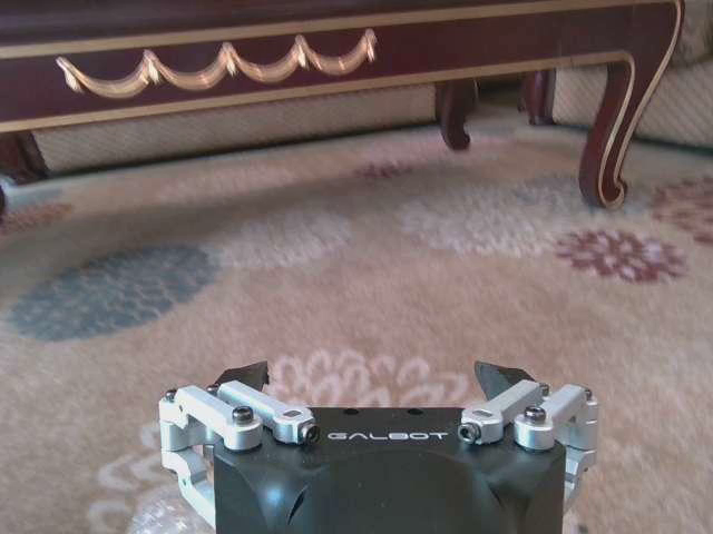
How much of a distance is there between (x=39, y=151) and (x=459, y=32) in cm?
163.0

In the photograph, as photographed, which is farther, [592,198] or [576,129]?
[576,129]

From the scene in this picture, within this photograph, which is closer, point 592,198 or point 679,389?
point 679,389

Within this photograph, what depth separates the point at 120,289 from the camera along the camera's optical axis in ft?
2.663

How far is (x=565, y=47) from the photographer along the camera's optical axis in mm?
769

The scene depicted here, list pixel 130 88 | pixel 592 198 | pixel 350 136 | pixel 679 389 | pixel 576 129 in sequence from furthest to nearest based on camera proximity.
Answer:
pixel 350 136 → pixel 576 129 → pixel 592 198 → pixel 130 88 → pixel 679 389

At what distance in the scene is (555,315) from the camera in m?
0.616

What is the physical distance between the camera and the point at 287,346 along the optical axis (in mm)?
607

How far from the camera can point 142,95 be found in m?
0.627

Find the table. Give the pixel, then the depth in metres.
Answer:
[202, 57], 0.625 metres

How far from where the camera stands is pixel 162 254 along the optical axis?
37.17 inches

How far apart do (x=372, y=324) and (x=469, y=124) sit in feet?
5.436

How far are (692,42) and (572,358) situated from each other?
1.103 metres

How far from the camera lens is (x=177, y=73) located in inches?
24.67

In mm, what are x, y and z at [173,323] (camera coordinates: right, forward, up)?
(-282, 689, -85)

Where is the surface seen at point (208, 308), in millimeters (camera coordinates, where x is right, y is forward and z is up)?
(-235, 719, -65)

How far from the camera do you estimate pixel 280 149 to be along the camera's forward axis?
1863mm

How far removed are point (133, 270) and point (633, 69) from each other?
1054mm
